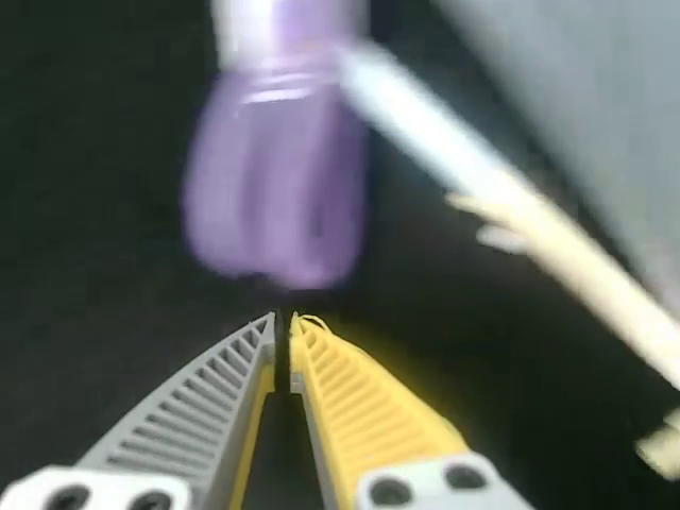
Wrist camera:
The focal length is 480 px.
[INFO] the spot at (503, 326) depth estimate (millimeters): 136
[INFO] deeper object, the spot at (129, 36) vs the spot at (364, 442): spot at (129, 36)
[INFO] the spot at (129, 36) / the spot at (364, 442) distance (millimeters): 134
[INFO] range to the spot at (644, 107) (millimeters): 139
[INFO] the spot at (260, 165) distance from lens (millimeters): 135
